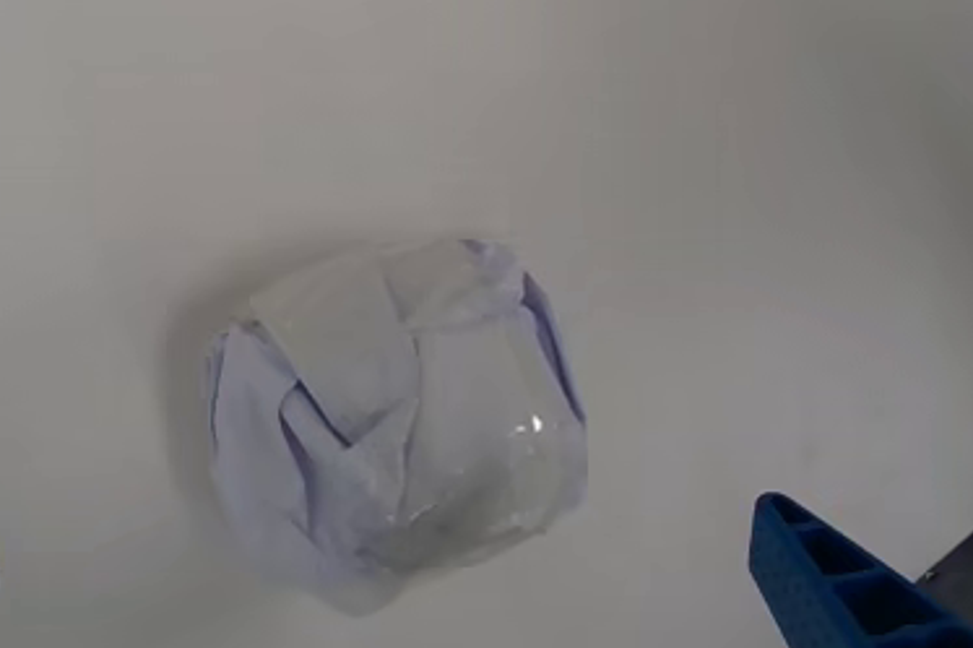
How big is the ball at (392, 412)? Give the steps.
Actual size ≈ 7.6 cm
Edges: (217, 492), (557, 339)
Size in the image = sqrt((557 - 217)^2 + (492 - 339)^2) = 373 px
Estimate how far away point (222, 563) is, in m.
0.229
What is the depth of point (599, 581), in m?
0.272
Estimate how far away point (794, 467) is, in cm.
31.4
